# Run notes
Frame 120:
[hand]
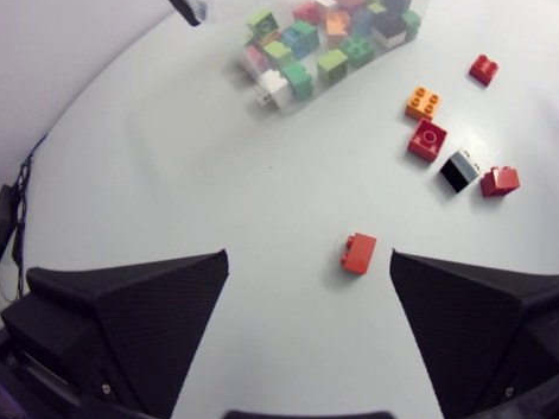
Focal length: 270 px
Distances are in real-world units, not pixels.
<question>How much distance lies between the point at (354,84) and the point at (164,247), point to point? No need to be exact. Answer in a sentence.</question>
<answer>It's about 29 cm.</answer>
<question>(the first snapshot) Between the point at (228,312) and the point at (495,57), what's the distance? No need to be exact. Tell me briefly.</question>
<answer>Roughly 48 cm.</answer>
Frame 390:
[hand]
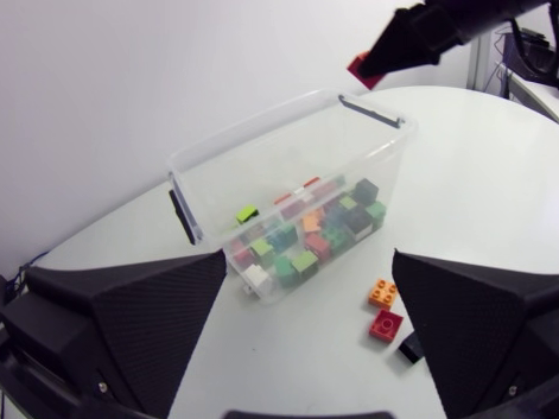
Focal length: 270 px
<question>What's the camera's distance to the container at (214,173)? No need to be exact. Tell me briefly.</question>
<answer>37 cm, roughly.</answer>
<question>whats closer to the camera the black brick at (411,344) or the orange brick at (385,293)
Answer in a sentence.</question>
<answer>Pretty sure it's the black brick.</answer>
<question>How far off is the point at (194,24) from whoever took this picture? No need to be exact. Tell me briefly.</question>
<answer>Approximately 45 cm.</answer>
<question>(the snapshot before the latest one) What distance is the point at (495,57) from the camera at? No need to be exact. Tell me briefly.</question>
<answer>24 cm or so.</answer>
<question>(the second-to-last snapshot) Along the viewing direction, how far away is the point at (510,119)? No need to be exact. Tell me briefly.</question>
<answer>22 cm or so.</answer>
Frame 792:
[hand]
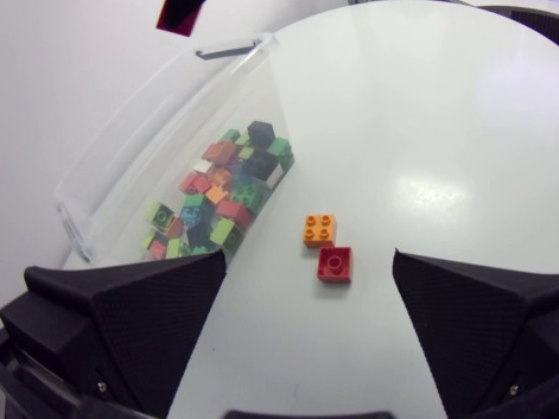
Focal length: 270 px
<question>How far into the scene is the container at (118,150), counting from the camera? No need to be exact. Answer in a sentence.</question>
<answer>The depth is 31 cm.</answer>
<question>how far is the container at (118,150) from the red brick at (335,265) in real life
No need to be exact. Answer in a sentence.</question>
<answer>It comes to 30 cm.</answer>
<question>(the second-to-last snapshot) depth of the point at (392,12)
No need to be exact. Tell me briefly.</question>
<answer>Around 64 cm.</answer>
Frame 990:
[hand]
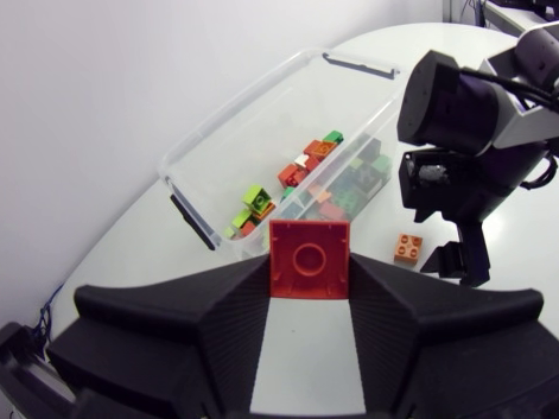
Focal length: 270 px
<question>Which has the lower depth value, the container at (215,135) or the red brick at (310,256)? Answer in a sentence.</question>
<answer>The red brick is nearer.</answer>
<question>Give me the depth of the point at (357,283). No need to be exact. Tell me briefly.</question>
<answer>Approximately 9 cm.</answer>
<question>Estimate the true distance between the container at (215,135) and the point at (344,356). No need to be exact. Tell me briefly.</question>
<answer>Somewhere around 32 cm.</answer>
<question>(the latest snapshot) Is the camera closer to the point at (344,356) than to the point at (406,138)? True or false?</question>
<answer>false</answer>
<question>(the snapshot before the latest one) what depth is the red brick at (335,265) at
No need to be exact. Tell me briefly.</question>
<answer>Around 26 cm.</answer>
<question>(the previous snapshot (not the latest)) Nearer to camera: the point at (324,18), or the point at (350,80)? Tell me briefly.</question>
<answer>Going with the point at (350,80).</answer>
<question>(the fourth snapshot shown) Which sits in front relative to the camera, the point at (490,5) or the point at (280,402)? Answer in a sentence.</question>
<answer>The point at (280,402) is closest.</answer>
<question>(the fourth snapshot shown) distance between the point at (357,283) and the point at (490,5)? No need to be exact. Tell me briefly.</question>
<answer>About 145 cm, straight-line.</answer>
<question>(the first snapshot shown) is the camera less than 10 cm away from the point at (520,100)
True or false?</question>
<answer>false</answer>
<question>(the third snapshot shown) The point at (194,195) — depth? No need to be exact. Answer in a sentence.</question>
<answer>It's about 24 cm away.</answer>
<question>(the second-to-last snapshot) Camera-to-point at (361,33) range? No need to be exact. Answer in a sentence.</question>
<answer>It's 55 cm away.</answer>
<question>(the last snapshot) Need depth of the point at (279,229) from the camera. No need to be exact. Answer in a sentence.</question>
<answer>Its depth is about 11 cm.</answer>
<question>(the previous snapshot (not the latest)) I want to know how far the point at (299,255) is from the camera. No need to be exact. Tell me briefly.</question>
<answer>Approximately 30 cm.</answer>
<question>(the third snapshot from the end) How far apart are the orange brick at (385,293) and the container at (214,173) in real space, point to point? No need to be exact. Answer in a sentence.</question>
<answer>That's roughly 28 cm.</answer>
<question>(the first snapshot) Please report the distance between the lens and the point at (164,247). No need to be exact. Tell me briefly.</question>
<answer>Estimated at 30 cm.</answer>
